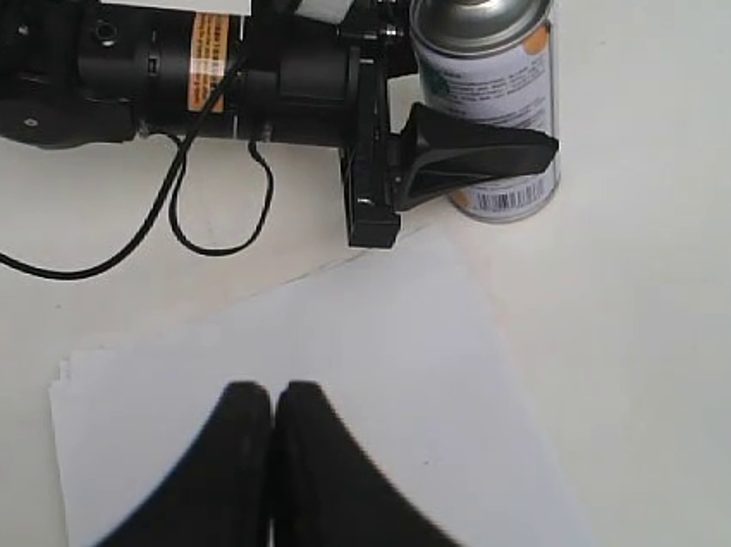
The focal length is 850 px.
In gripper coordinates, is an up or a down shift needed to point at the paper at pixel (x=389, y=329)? Down
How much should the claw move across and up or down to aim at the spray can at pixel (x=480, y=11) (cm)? 8.7cm right / 4.5cm up
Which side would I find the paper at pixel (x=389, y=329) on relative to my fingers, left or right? Right
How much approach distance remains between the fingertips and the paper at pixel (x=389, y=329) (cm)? About 28.1cm
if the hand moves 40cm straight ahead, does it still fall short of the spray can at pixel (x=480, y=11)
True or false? False
